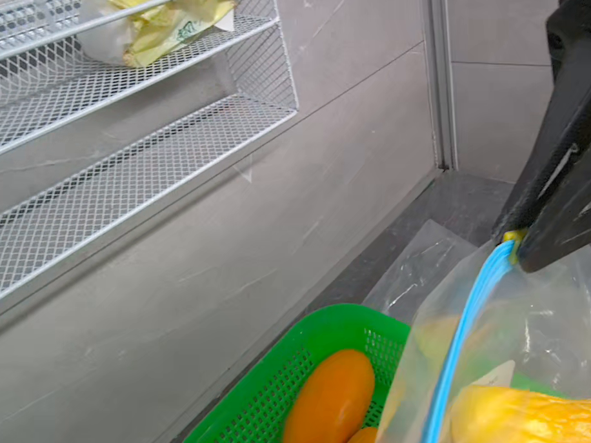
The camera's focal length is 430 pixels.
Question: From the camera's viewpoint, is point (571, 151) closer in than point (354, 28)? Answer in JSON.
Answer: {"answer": true}

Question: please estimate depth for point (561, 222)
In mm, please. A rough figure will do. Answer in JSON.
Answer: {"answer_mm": 140}

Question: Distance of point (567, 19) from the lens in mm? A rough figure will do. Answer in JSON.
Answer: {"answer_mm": 159}

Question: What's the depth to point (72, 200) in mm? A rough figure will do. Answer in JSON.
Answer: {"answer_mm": 430}

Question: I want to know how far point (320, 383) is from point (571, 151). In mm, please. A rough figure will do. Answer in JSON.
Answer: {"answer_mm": 367}

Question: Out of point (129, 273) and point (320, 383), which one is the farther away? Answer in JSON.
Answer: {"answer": "point (129, 273)"}

